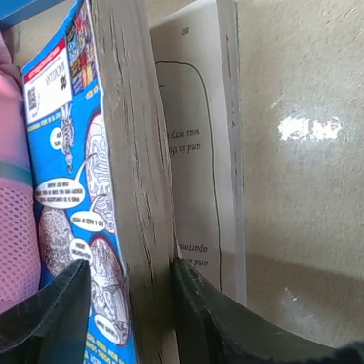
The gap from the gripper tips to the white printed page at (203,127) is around 0.069m.
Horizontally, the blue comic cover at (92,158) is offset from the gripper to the left.
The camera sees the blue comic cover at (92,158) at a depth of 0.149m.
